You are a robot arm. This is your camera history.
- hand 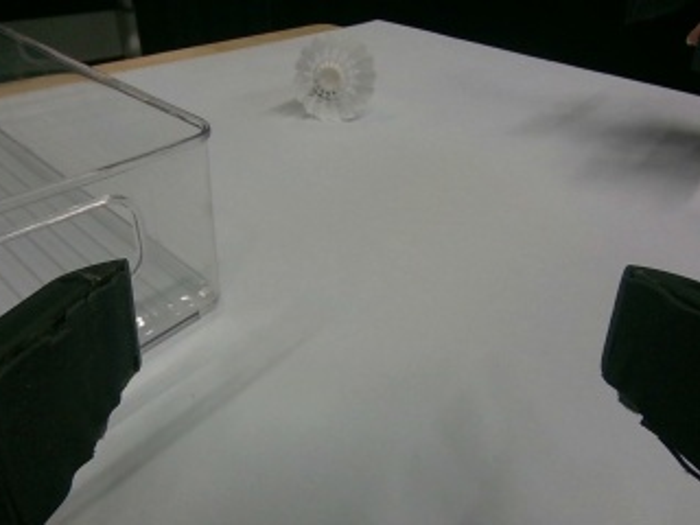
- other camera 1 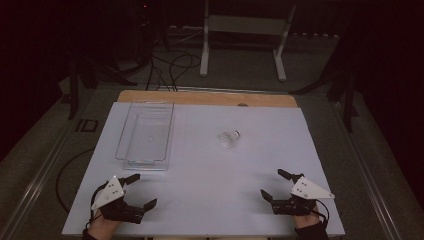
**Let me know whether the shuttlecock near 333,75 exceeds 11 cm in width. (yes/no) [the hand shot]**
no

